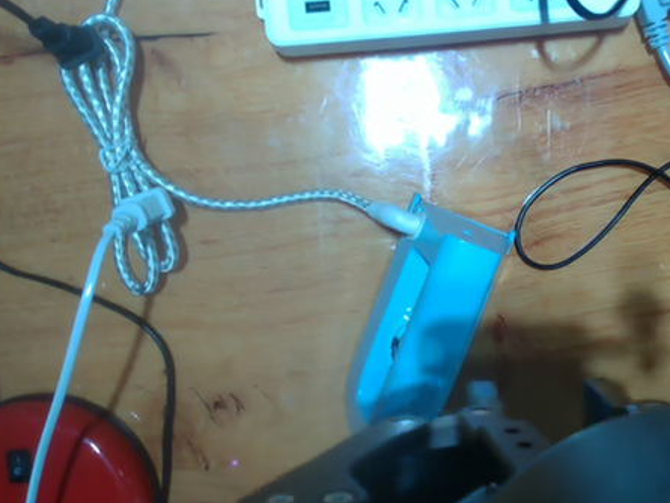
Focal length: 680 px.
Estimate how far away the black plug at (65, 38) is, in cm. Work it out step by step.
Physical size ≈ 2.2 cm
Edge pixels: (51, 52), (80, 25)
Apparent size = √((80 - 51)² + (52 - 25)²) = 40 px
Depth = focal length · physical size / apparent size = 680 · 2.2 / 40 = 37.4 cm
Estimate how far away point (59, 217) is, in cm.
42.7
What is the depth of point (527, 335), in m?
0.43
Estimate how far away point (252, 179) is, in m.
0.43
